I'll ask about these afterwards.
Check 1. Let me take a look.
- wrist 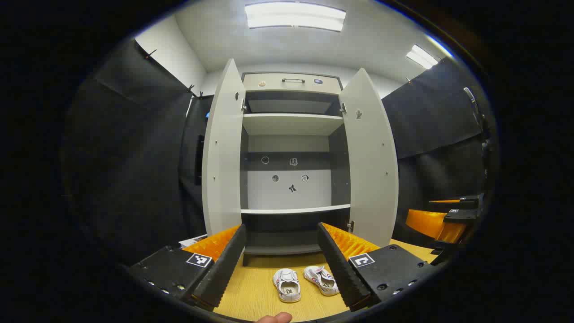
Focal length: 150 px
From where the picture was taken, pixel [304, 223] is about 72.2 centimetres away.
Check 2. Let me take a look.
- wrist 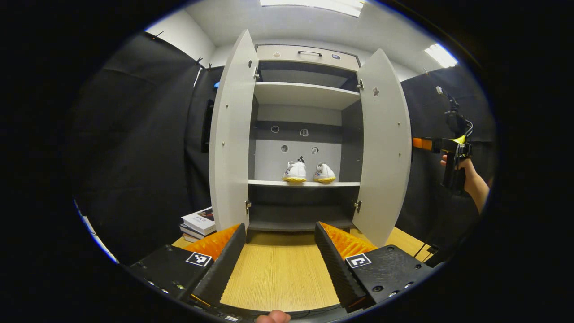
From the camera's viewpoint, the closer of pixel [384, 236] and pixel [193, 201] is pixel [384, 236].
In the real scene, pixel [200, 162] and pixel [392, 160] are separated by 107.9 centimetres, point to point.
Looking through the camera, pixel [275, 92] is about 57.8 centimetres away.
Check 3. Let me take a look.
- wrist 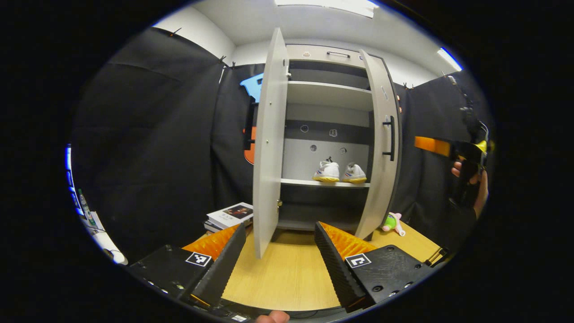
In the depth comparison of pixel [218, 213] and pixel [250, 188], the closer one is pixel [218, 213].
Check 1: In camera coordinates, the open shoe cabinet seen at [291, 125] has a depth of 67.9 centimetres.
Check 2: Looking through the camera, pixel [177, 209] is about 74.2 centimetres away.
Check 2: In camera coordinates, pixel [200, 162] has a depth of 89.7 centimetres.
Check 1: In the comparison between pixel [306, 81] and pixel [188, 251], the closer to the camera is pixel [188, 251].
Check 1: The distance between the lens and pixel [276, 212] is 48.6 centimetres.
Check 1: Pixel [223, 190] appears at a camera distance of 35.5 centimetres.
